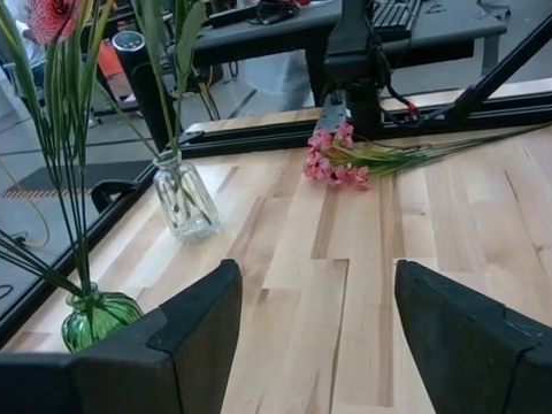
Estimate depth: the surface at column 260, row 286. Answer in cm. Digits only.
39.2
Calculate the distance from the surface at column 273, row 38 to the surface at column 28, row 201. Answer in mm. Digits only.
2712
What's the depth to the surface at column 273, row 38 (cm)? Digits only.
90.7
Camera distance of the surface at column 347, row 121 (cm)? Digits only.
61.9
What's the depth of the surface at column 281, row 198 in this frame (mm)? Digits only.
529
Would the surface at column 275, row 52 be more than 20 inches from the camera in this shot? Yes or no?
Yes.
